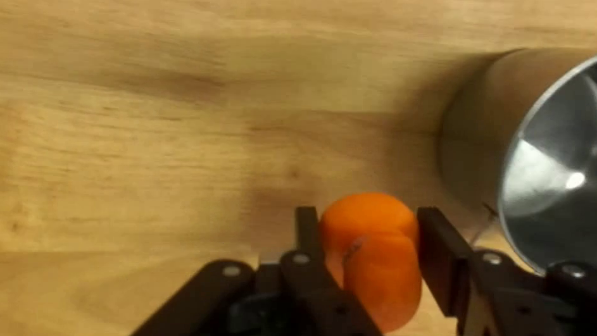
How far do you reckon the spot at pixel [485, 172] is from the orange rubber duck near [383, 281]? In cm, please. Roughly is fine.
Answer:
I'd say 7cm.
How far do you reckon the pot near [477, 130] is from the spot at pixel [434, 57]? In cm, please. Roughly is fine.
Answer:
I'd say 5cm.
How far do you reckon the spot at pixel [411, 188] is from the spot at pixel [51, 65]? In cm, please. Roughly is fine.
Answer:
I'd say 18cm.
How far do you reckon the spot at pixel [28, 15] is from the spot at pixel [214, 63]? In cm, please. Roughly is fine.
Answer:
I'd say 8cm.
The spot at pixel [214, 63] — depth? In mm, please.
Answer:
It's roughly 217mm from the lens.
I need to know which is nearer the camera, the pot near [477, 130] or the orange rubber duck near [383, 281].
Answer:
The orange rubber duck, I think.
